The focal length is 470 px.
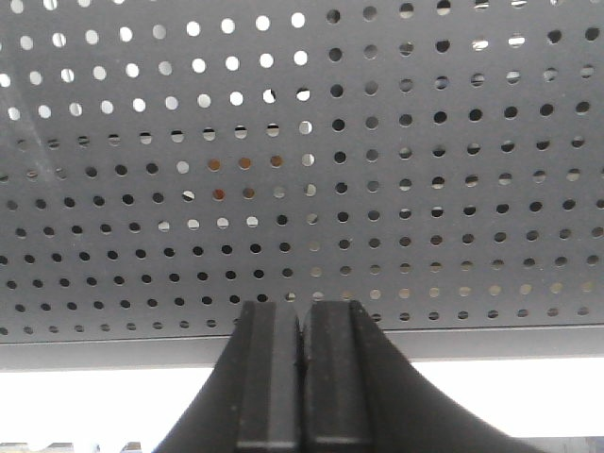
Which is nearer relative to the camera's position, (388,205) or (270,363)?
(270,363)

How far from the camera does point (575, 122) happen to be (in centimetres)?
22.1

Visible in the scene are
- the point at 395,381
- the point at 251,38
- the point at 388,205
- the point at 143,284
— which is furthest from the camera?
the point at 143,284

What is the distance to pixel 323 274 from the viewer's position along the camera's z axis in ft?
0.844

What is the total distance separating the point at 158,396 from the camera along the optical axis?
278mm

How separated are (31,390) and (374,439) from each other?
292 millimetres

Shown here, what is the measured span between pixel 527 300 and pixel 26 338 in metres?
0.293

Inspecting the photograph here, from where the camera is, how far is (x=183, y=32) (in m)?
0.216

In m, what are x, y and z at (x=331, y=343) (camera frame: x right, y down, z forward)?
(0.006, 0.028, 0.098)

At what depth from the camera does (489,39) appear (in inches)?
8.28

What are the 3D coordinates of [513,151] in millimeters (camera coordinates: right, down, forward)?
(103, -29, 227)

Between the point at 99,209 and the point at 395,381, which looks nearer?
the point at 395,381

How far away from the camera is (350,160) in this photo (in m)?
0.233

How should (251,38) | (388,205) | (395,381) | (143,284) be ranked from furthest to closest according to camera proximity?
(143,284) → (388,205) → (251,38) → (395,381)

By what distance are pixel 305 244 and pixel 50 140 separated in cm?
14.1

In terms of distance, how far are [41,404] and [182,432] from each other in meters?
0.269

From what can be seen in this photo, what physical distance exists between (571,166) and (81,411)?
0.300 m

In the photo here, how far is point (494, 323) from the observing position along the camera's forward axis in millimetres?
264

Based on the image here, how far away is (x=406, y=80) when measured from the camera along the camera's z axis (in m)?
0.220

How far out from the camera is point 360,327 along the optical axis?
0.334ft

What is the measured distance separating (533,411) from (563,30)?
0.192 m

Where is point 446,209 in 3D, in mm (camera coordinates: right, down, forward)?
(74, -1, 239)

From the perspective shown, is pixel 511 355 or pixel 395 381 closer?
pixel 395 381
